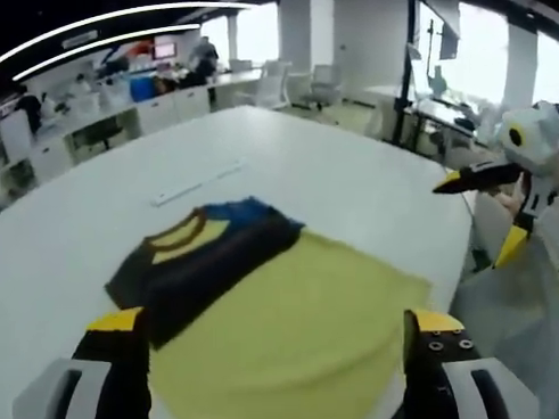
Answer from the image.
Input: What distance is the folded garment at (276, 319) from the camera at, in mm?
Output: 292 millimetres
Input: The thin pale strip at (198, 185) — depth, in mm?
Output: 569 millimetres
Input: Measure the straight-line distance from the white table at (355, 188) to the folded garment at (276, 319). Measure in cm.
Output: 37.0 centimetres
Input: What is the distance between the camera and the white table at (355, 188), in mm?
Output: 550 millimetres
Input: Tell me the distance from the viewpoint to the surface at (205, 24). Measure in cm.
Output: 560.9 centimetres
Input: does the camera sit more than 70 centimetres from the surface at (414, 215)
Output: No
